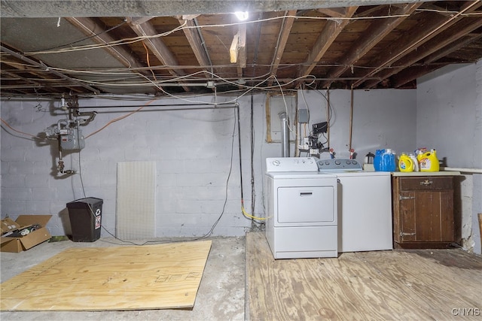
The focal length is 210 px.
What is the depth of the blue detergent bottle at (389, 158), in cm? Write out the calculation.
Endpoints: (388, 148), (388, 171)
Physical size ≈ 27.4 cm
Apparent size = 171 - 148 = 23 px
Depth = focal length * physical size / apparent size = 210 * 27.4 / 23 = 250.2 cm
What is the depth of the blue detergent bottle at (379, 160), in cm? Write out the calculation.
Endpoints: (380, 149), (377, 171)
Physical size ≈ 27.8 cm
Apparent size = sqrt((380 - 377)^2 + (171 - 149)^2) = 22 px
Depth = focal length * physical size / apparent size = 210 * 27.8 / 22 = 265.4 cm
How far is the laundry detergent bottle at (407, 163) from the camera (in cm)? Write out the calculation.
Endpoints: (406, 153), (406, 172)
Physical size ≈ 21.6 cm
Apparent size = 172 - 153 = 19 px
Depth = focal length * physical size / apparent size = 210 * 21.6 / 19 = 238.7 cm
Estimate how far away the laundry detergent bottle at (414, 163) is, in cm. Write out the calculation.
Endpoints: (411, 153), (417, 171)
Physical size ≈ 22.1 cm
Apparent size = sqrt((417 - 411)^2 + (171 - 153)^2) = 19 px
Depth = focal length * physical size / apparent size = 210 * 22.1 / 19 = 244.3 cm
